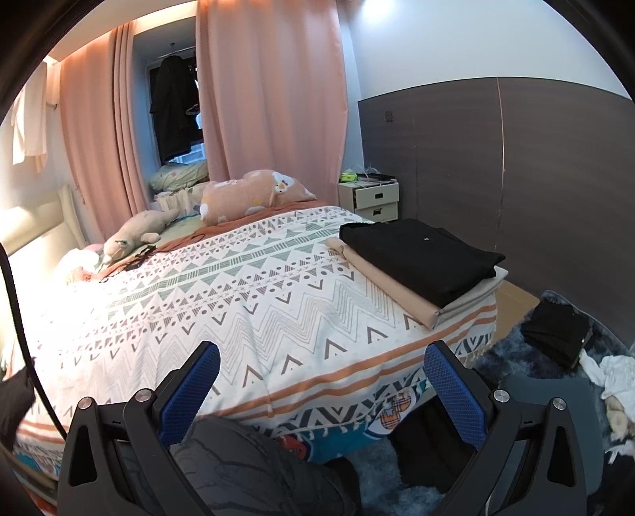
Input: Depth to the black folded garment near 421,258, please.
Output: 47.6 centimetres
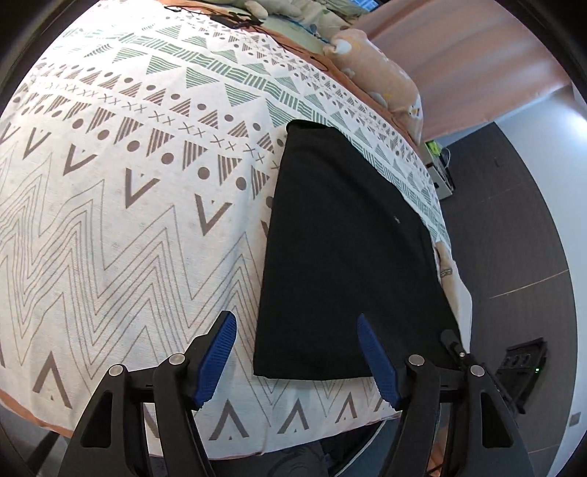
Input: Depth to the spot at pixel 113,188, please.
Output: 15.1 centimetres
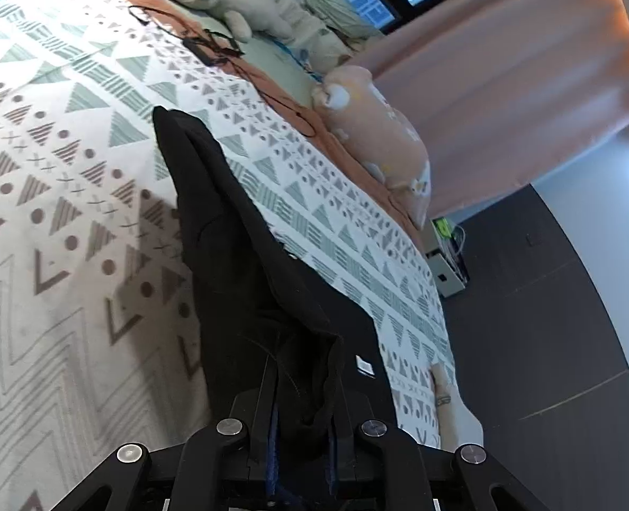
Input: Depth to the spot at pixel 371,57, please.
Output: 133.8 centimetres
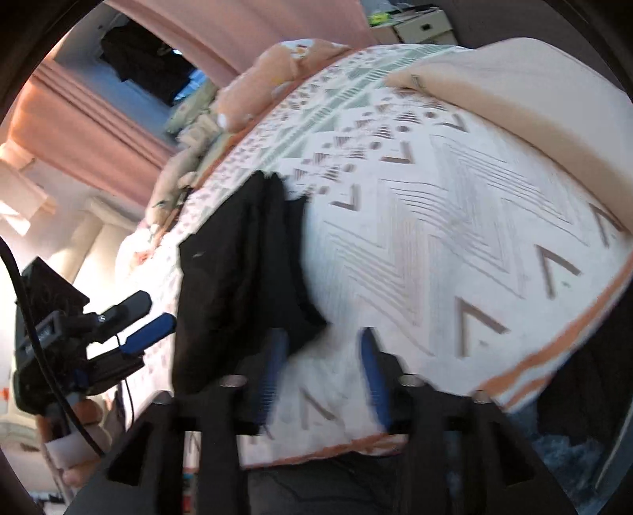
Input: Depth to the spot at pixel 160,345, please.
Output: 46.3 centimetres
